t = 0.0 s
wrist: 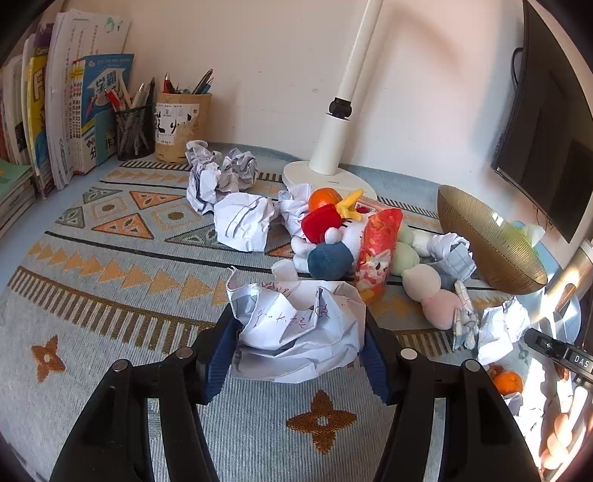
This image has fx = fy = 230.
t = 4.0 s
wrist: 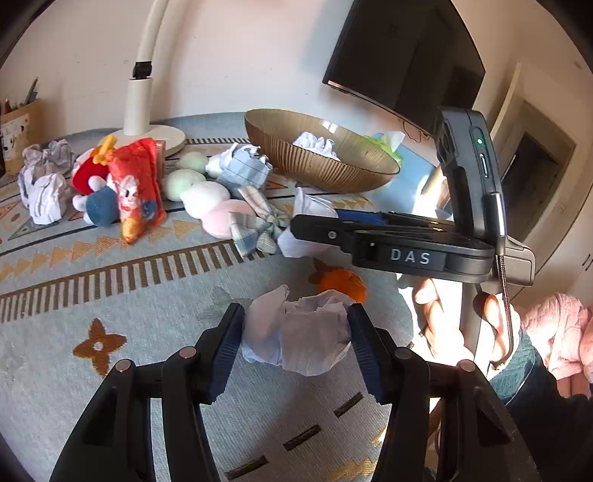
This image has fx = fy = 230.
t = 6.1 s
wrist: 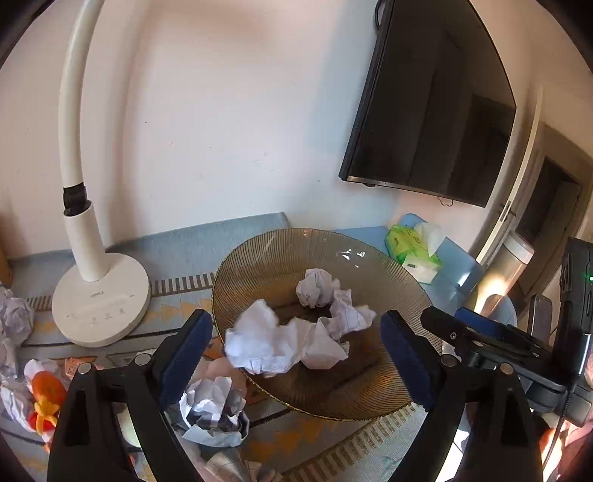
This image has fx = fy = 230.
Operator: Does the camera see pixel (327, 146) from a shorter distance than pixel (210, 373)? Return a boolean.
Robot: False
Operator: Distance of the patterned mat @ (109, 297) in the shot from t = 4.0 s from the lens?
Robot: 4.8 inches.
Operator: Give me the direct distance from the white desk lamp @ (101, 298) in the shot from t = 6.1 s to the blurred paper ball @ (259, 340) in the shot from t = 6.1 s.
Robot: 8.8 inches.
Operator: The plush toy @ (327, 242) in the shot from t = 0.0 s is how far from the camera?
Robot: 7.2 inches.
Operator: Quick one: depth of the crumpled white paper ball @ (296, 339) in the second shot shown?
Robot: 3.9 inches.
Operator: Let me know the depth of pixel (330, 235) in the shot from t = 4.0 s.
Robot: 5.7 inches.
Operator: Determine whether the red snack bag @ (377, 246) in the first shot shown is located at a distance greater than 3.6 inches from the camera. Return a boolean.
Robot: True
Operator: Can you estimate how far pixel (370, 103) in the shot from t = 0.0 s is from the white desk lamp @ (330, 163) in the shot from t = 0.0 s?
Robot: 6.2 inches.
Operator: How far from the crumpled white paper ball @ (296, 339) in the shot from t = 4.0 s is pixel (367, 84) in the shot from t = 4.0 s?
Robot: 22.2 inches.
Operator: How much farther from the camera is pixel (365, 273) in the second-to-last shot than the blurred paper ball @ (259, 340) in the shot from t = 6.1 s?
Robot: 3.5 inches.
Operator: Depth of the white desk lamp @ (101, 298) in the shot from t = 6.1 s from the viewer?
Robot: 7.9 inches.
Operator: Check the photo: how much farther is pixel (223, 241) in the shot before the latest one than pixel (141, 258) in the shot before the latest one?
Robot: 1.8 inches.
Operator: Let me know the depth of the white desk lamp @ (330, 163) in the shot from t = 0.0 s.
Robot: 14.2 inches.
